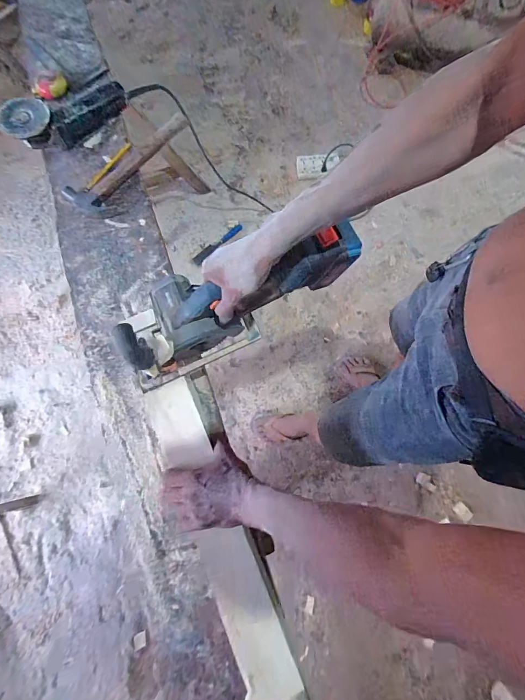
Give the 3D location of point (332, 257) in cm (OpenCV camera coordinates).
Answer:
(10.1, -13.5, 49.8)

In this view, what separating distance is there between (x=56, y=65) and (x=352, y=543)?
3.870ft

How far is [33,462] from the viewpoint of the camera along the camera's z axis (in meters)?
1.35

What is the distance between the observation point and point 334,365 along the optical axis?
1368 millimetres

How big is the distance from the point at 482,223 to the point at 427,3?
94.8cm

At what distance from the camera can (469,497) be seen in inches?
50.04

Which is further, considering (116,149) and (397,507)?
(397,507)

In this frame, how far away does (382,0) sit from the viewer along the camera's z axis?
1327 millimetres

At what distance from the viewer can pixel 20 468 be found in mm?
1351

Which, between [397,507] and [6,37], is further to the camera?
[6,37]

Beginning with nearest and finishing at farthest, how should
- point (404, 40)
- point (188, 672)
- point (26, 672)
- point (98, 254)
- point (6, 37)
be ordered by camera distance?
point (188, 672), point (98, 254), point (26, 672), point (404, 40), point (6, 37)

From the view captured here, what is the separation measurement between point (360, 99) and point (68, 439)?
6.119 ft

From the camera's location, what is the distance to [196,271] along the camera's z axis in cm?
144.5

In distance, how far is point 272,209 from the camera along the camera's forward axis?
1.49 m

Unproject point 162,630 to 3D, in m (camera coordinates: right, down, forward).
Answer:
(-0.163, 0.458, 0.639)

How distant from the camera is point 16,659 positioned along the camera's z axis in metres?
1.23

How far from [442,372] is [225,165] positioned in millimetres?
1408

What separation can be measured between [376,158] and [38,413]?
4.832 feet

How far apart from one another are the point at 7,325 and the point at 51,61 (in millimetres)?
1013

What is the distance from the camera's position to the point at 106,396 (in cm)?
70.6

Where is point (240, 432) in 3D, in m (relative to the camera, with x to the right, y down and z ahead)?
(-0.077, 0.292, 1.331)

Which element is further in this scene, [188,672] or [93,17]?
[93,17]

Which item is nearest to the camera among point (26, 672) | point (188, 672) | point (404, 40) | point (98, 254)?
point (188, 672)
